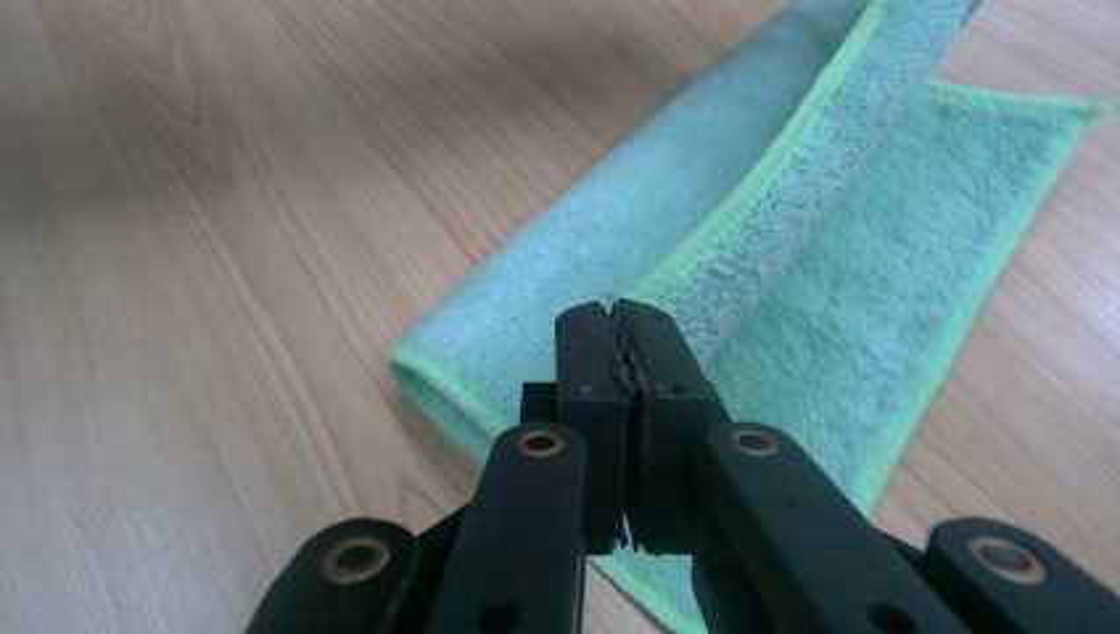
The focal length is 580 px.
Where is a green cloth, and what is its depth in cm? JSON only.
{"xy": [806, 212], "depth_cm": 16.8}
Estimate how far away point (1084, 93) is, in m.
0.26
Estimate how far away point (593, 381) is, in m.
0.08
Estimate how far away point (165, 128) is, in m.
0.23
